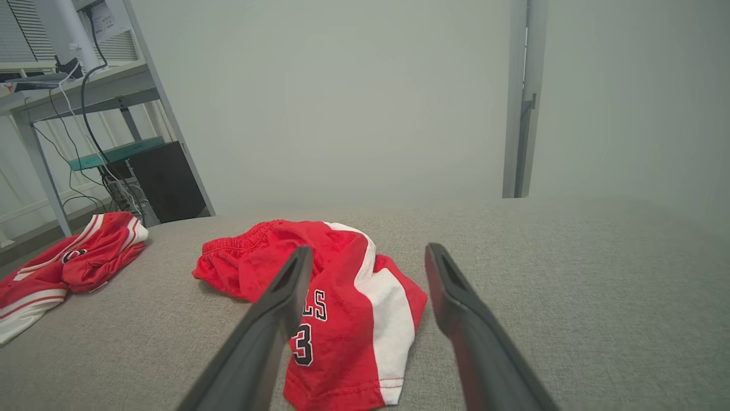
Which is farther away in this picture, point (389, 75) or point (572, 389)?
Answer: Point (389, 75)
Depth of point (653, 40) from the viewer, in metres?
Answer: 0.531 metres
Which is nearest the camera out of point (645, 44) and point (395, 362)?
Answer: Point (395, 362)
